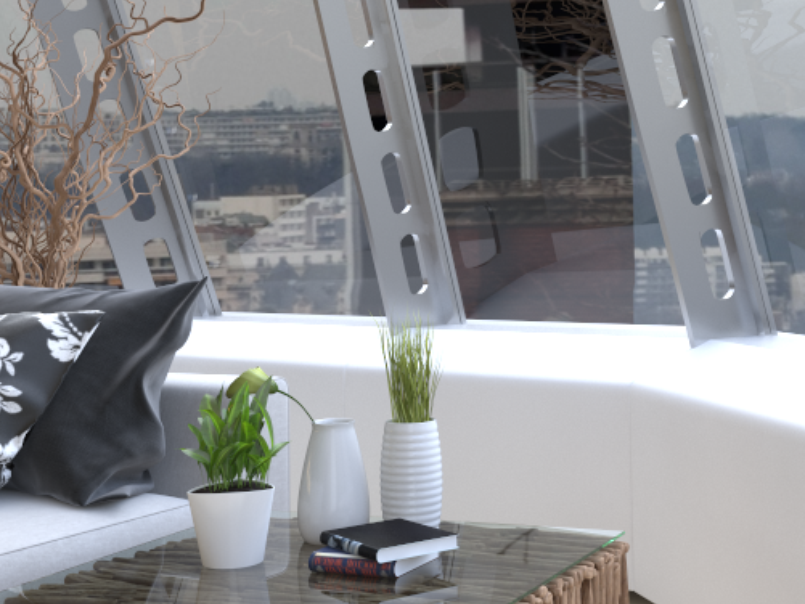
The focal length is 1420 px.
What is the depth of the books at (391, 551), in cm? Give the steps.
Opposite edges: (309, 558), (457, 541)
Physical span ≈ 29.3 cm
Span in pixels = √((457 - 309)² + (558 - 541)²) = 149 px
Depth = focal length × physical span / span in pixels = 1420 × 29.3 / 149 = 279.2 cm
